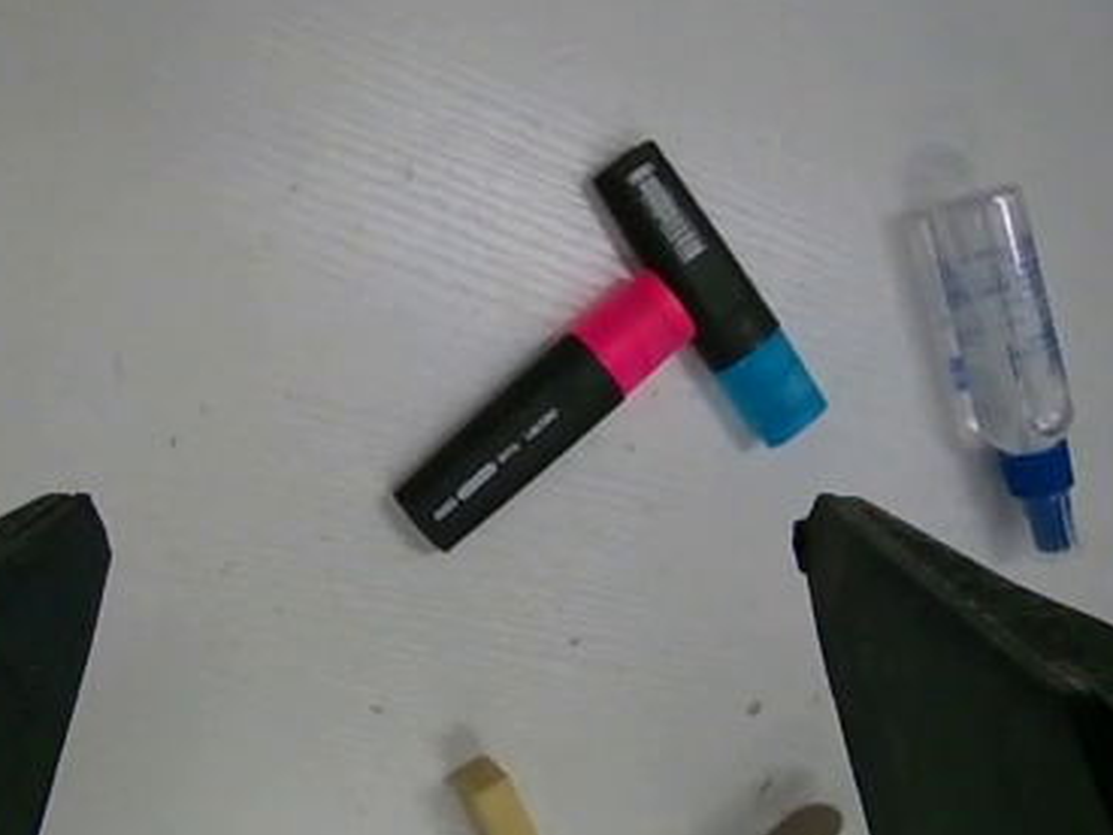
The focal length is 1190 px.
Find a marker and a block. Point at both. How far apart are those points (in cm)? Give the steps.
Marker: at (633, 331), depth ≈ 36.1 cm
Block: at (485, 791), depth ≈ 34.2 cm
Gap in the image plane ≈ 14.1 cm
Depth gap = 36.1 - 34.2 = 1.9 cm
Distance = √(gap in the image plane² + depth gap²) = √(14.1² + 1.9²) = 14.2 cm
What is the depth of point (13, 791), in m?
0.123
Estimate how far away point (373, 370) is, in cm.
35.0
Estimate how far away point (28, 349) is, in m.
0.319
